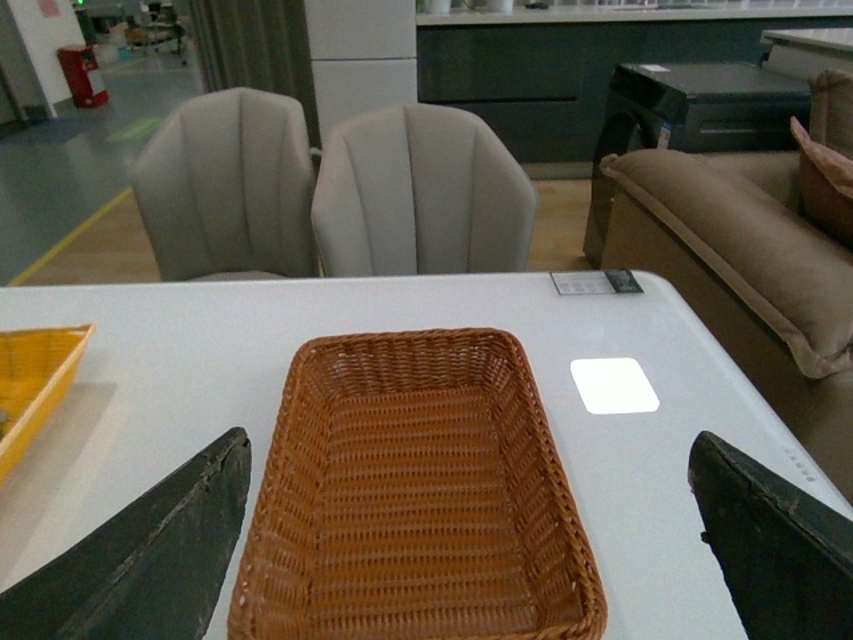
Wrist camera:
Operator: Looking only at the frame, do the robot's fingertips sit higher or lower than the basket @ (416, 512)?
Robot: higher
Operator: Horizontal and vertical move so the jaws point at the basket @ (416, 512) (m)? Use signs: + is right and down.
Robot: (-0.018, 0.305)
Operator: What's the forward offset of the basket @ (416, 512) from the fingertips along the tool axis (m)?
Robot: 0.244
